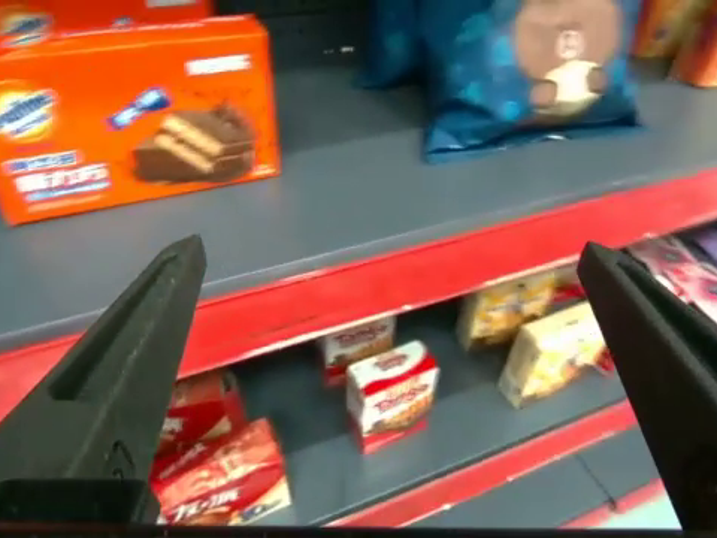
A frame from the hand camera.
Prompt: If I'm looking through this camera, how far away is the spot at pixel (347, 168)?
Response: About 39.3 cm.

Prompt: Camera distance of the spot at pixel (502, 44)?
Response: Around 36.4 cm.

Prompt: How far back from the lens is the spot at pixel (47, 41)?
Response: 29.3 cm, roughly.

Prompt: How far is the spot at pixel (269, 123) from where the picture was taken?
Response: 36.1 cm.

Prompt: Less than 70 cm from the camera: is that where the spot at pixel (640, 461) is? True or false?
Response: False

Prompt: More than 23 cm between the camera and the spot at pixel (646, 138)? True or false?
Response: True

